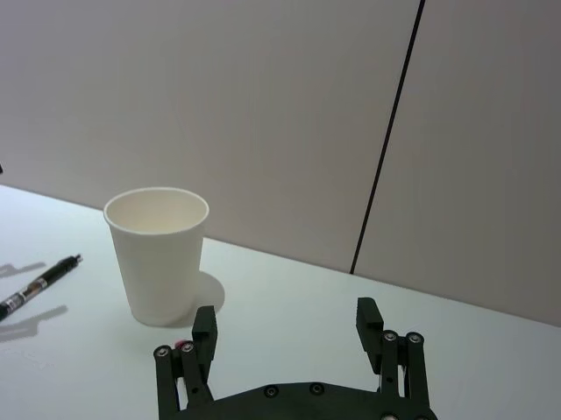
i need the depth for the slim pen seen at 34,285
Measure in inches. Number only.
13.9
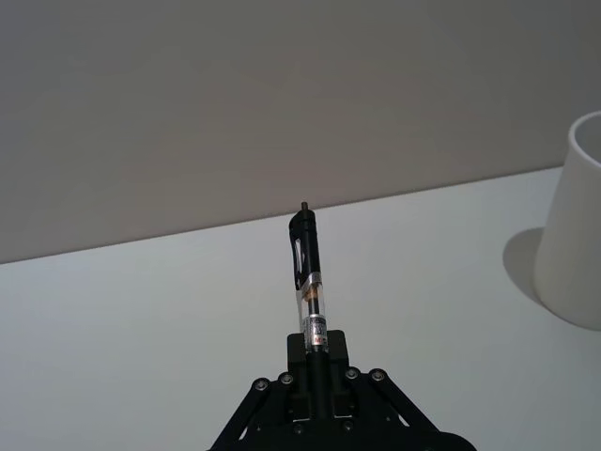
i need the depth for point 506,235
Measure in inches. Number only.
11.8
